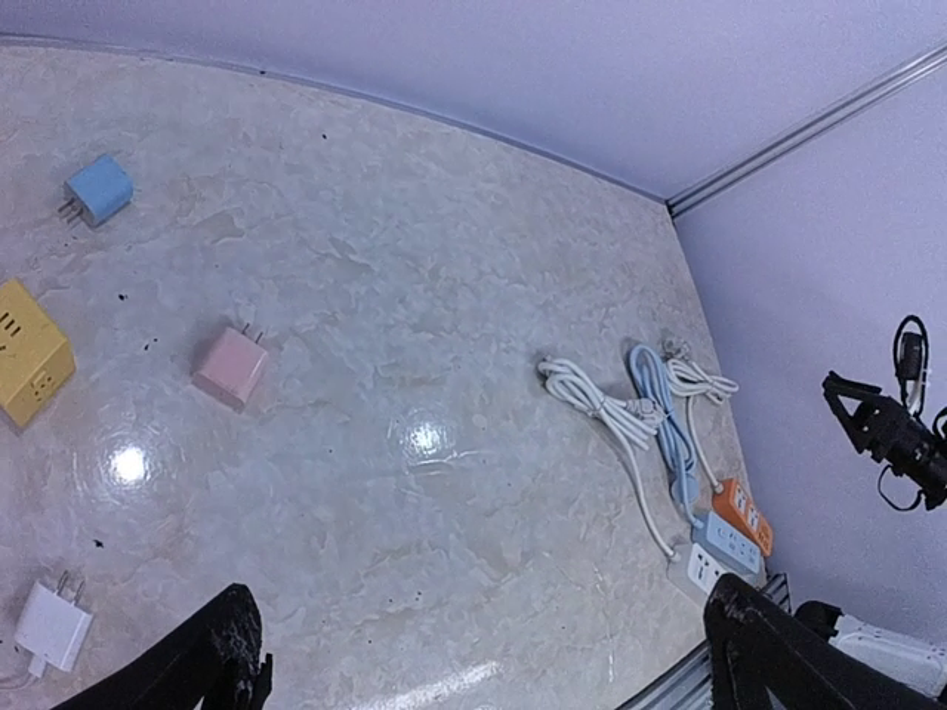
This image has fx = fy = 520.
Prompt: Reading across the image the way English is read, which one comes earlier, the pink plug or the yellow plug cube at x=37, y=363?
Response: the yellow plug cube

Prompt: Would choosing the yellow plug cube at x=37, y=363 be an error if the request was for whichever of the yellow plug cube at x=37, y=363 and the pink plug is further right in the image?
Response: yes

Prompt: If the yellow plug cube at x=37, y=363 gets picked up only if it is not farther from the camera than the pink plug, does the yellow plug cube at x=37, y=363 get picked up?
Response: yes

